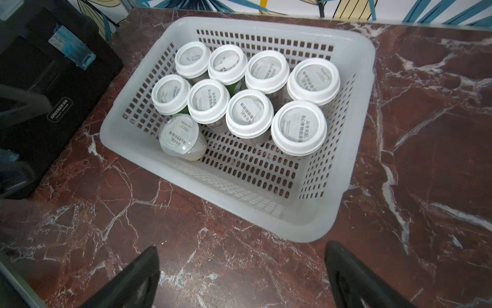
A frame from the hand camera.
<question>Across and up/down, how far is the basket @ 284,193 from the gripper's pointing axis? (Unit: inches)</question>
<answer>right: 2.6 inches, down: 3.6 inches</answer>
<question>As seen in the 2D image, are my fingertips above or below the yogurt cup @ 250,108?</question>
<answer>below</answer>
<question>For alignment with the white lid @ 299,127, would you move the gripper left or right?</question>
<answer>right</answer>
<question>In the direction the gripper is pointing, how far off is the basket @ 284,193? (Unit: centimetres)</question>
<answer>15.9 centimetres</answer>
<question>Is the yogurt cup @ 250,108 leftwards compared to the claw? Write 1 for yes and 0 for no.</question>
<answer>0</answer>
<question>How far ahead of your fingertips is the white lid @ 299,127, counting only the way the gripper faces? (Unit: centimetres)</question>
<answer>16.3 centimetres</answer>
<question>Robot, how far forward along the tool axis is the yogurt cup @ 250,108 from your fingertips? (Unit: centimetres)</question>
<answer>19.9 centimetres</answer>
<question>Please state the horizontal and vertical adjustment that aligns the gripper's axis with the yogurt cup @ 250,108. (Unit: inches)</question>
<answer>right: 0.4 inches, up: 1.0 inches</answer>
